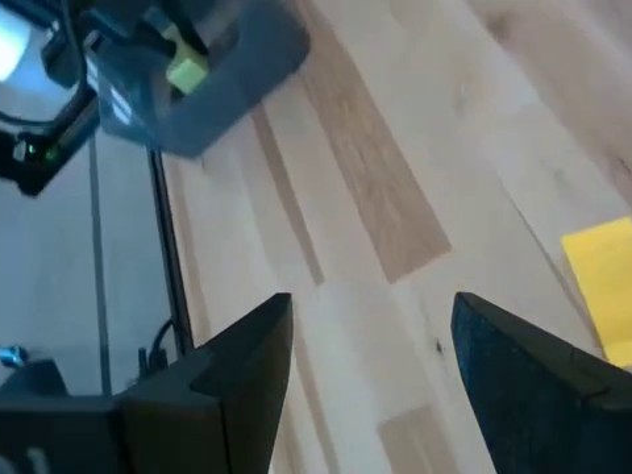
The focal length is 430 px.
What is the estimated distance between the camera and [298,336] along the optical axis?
308 millimetres

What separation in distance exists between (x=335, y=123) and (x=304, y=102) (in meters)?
0.04

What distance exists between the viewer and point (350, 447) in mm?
262

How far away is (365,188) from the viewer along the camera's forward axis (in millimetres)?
305

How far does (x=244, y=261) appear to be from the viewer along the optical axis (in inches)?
14.16

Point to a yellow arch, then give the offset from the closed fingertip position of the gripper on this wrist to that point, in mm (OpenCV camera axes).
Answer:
[624,290], offset (124, 4, 77)

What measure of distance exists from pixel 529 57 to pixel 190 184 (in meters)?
0.32

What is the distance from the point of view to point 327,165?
33.2cm

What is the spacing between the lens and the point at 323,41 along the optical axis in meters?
0.37

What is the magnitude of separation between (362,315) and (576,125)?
0.17 metres

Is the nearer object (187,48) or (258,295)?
(258,295)

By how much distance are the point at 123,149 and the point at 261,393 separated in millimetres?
524

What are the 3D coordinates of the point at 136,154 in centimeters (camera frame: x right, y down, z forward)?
(-20.9, -9.6, 50.7)

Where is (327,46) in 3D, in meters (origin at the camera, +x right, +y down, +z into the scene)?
(0.010, -0.162, 0.366)

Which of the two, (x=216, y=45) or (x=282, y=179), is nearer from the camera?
(x=282, y=179)

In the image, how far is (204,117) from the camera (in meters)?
0.39

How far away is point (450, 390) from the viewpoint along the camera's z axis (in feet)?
0.77
